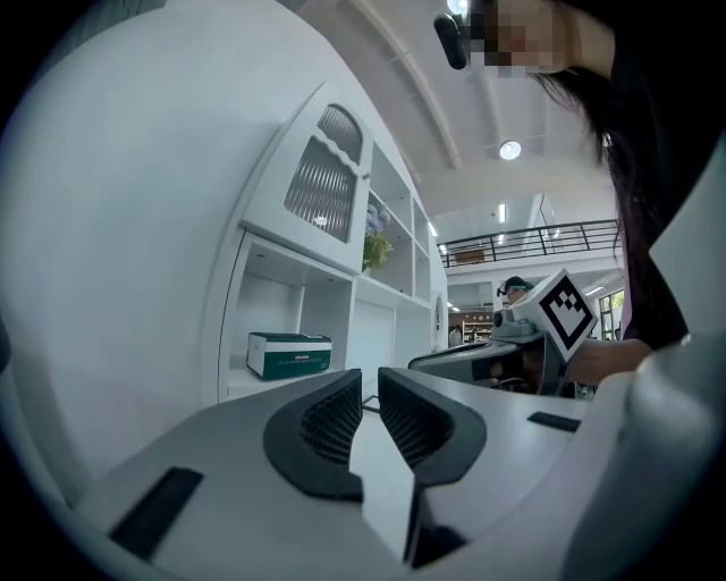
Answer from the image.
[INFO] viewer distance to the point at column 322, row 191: 14.3 in
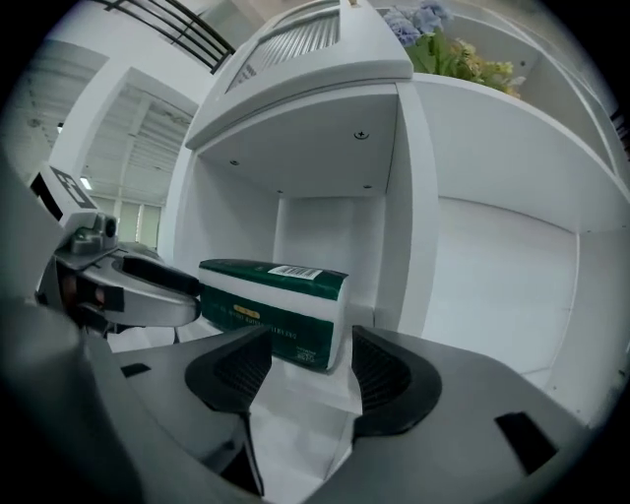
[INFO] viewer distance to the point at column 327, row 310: 3.9 in
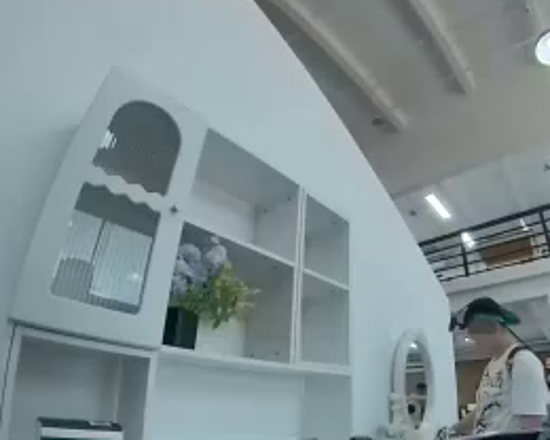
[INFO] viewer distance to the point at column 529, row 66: 171.6 in
